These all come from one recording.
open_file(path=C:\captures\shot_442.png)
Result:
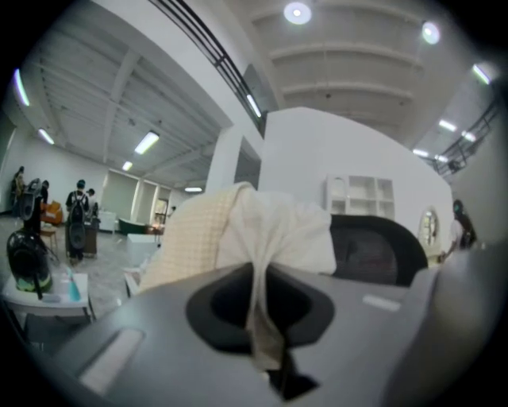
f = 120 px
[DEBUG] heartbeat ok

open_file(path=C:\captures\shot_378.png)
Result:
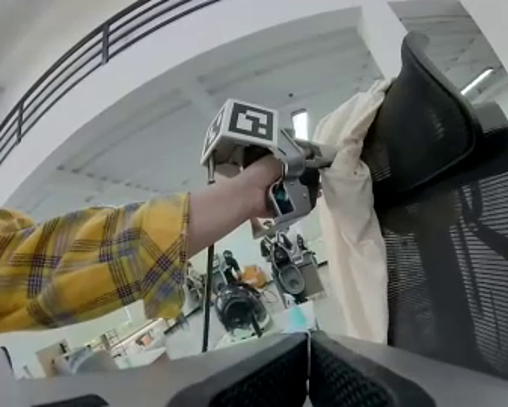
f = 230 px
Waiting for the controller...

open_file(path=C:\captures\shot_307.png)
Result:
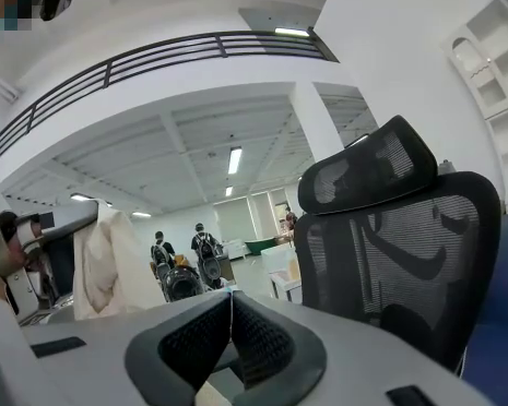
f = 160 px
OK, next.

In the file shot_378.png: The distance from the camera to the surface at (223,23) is one hundred forty-nine centimetres.
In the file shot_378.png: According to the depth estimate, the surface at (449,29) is one hundred sixty-six centimetres from the camera.
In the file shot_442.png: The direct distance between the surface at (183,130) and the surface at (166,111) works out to forty-nine centimetres.
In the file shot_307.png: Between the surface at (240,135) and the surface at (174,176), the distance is one hundred eighty-three centimetres.
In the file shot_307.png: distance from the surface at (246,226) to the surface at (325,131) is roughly four hundred fifty-seven centimetres
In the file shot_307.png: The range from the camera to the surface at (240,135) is two hundred eighty-three centimetres.
